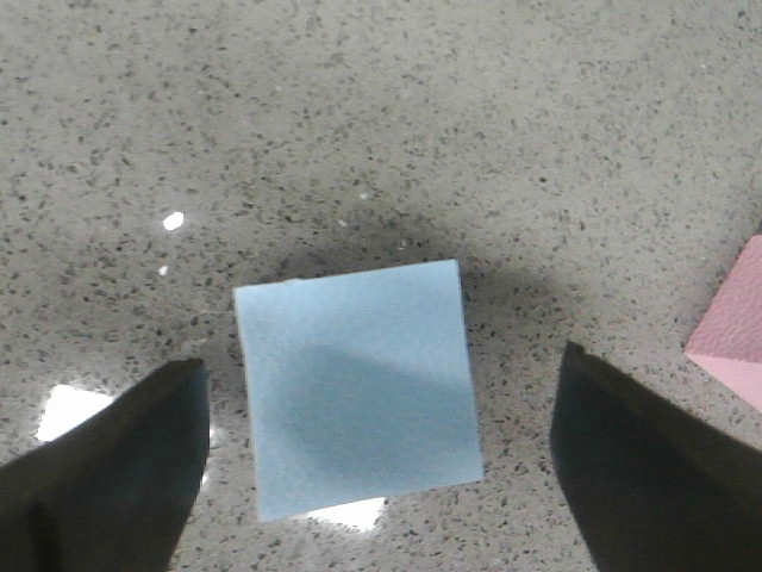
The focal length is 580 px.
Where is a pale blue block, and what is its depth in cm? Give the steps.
Pixel: (358, 375)
Edges: (344, 276), (371, 497)
Apparent size = √((371 - 344)² + (497 - 276)²) = 223 px
Real size ≈ 5.7 cm
Distance from the camera = focal length · real size / apparent size = 580 · 5.7 / 223 = 14.8 cm
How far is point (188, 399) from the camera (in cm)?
9.8
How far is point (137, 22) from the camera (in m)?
0.209
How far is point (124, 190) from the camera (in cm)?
20.4
